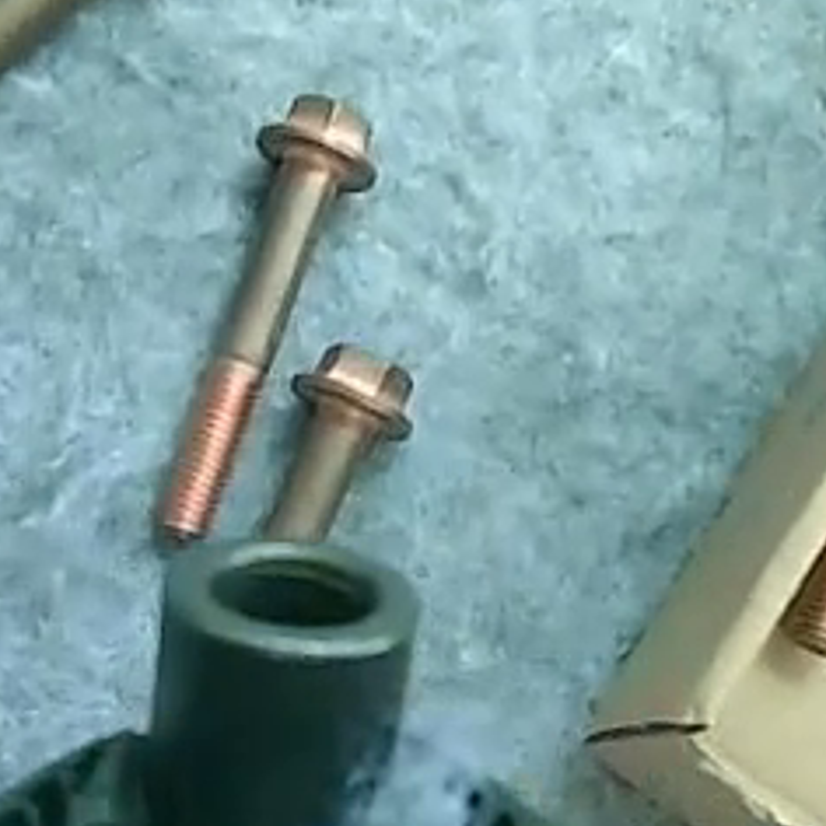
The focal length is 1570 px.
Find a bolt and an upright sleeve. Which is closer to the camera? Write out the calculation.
Bolt: pixel (260, 316), depth: about 25.1 cm
Upright sleeve: pixel (278, 663), depth: about 10.3 cm
Depths: 10.3 < 25.1
Closer to the camera: upright sleeve
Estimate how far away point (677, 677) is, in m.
0.218
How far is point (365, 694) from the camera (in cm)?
10.6
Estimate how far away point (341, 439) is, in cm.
24.7
